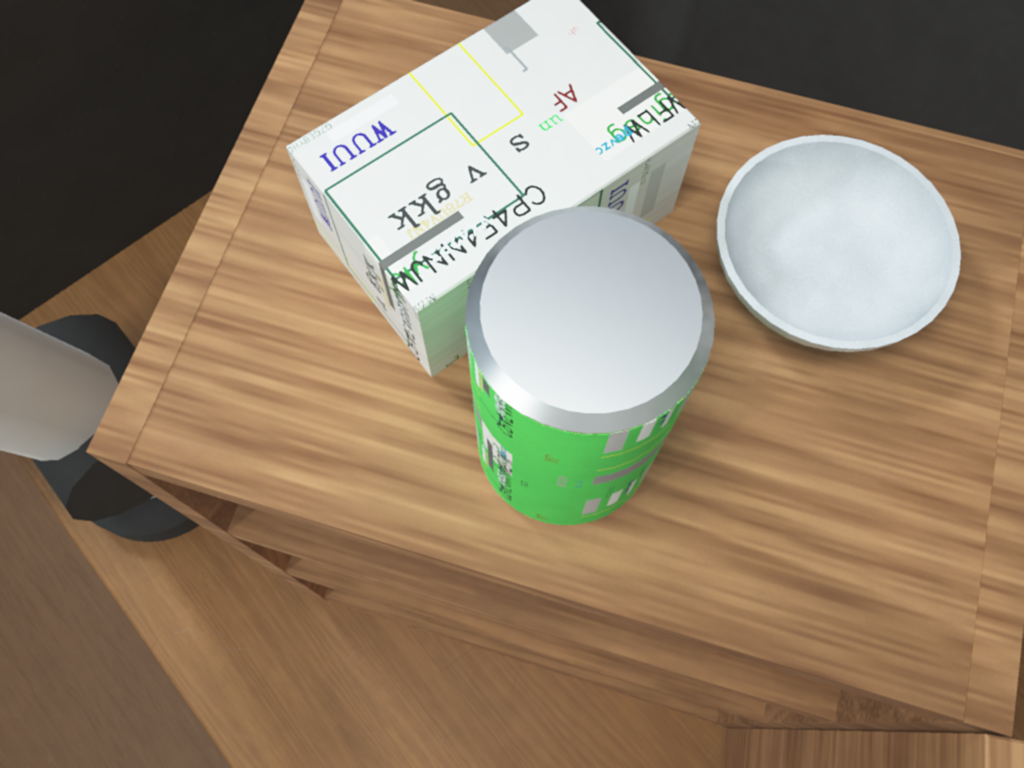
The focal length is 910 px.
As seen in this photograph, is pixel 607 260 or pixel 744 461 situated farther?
pixel 744 461

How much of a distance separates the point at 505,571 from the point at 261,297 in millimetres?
150

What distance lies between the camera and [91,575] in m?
1.677

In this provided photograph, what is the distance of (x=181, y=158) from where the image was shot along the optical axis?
3.460 ft

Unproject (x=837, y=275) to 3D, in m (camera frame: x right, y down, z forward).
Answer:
(0.133, -0.044, 0.373)

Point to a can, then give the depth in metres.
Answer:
(582,357), 0.233 metres

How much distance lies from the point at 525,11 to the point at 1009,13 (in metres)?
0.390

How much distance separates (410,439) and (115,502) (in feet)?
1.281

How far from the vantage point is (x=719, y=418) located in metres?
0.356

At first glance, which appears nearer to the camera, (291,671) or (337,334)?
(337,334)

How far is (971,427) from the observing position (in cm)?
35.5

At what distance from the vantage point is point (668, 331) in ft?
0.772

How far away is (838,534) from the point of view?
34.0 cm

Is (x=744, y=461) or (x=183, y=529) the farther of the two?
(x=183, y=529)

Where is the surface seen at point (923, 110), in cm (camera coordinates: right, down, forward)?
(30.4, -20.2, 67.3)

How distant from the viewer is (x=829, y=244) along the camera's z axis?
0.378 metres

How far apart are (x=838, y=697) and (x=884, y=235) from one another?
0.226 meters

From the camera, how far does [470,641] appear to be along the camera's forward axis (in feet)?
2.334

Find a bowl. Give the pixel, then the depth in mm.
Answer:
(837, 243), 378 mm
